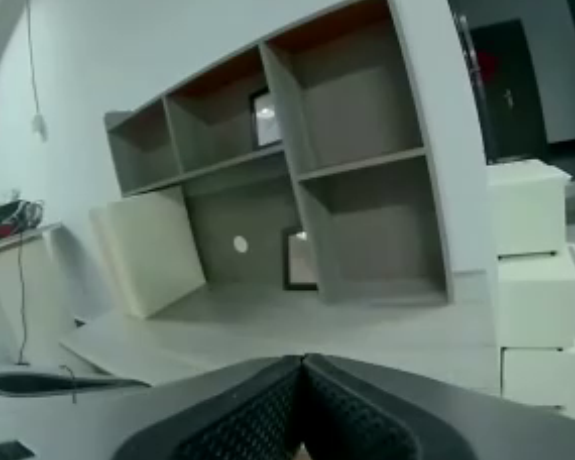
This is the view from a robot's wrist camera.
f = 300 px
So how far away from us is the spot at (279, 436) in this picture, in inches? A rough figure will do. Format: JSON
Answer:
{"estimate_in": 3}
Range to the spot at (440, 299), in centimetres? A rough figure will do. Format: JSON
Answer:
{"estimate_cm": 52}
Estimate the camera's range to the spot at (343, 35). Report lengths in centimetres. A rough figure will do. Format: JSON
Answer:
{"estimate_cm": 54}
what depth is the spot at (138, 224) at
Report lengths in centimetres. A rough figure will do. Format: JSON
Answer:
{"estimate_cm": 78}
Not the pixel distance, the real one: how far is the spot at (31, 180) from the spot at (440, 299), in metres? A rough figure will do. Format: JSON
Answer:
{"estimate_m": 2.24}
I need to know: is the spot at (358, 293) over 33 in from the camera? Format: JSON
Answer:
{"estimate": false}
